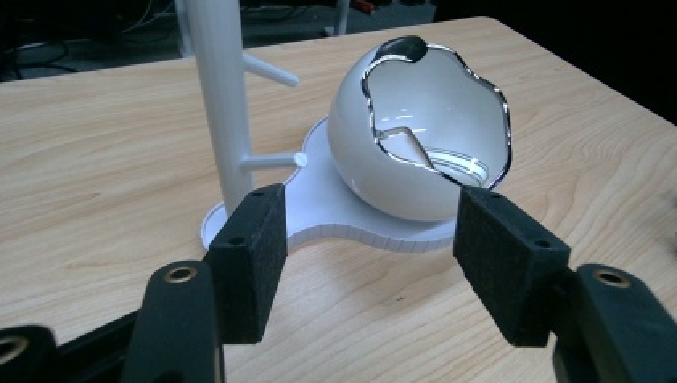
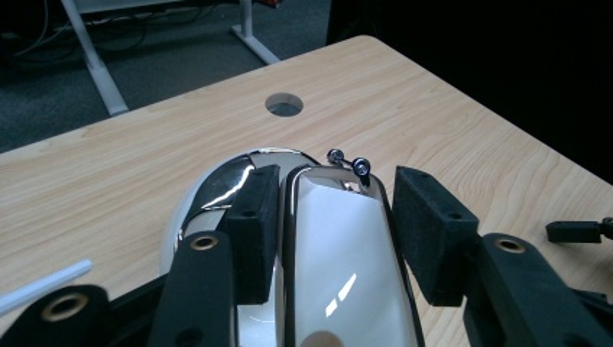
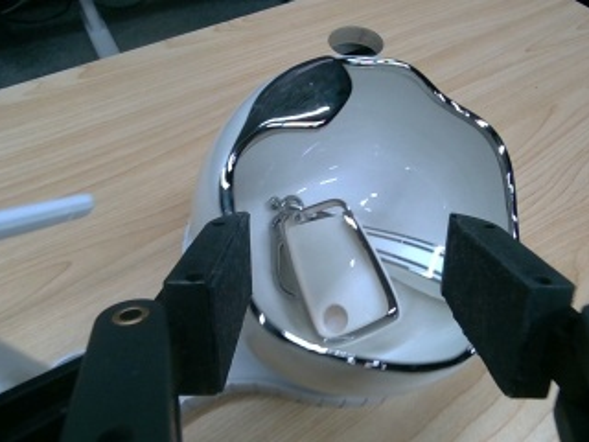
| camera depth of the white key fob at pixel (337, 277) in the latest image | 6.9 inches |
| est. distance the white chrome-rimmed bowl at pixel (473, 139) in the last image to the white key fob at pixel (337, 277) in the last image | 3.4 inches |
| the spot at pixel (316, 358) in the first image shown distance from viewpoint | 8.2 inches |
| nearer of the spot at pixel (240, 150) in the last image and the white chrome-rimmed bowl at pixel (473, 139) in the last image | The spot at pixel (240, 150) in the last image |
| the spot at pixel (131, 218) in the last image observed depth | 9.8 inches |
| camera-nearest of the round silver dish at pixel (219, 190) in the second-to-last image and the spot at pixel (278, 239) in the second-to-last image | The spot at pixel (278, 239) in the second-to-last image |
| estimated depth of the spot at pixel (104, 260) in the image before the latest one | 10.2 inches |
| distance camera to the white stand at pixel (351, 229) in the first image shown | 10.3 inches |
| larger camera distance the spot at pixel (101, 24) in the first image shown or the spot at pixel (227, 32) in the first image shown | The spot at pixel (101, 24) in the first image shown |
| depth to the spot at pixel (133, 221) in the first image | 10.0 inches |
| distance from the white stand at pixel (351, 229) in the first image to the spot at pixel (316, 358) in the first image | 3.6 inches |
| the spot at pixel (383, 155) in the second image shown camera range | 14.7 inches |
